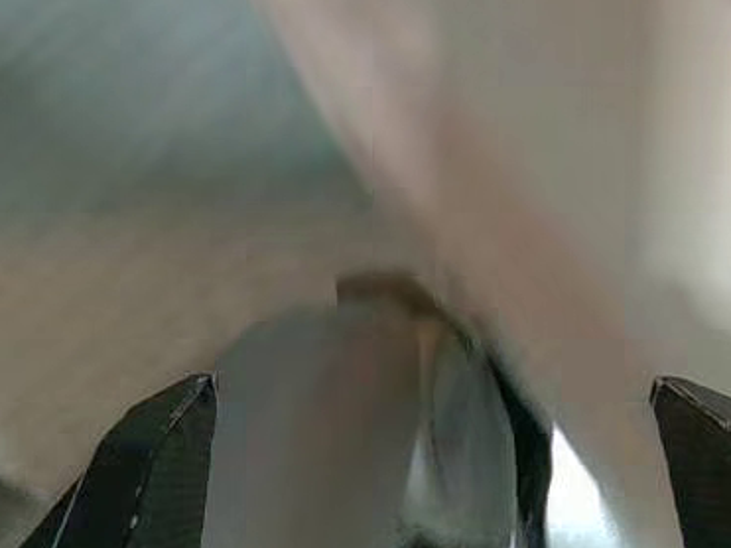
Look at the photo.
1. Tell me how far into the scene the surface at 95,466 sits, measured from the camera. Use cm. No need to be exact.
About 8cm.
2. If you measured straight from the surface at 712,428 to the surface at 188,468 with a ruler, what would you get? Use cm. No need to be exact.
My estimate is 6cm.
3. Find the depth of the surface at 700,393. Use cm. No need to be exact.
It's roughly 10cm from the lens.
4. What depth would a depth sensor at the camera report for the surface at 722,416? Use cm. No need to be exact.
I'd say 9cm.
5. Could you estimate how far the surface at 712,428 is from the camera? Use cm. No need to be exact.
9cm from the camera.
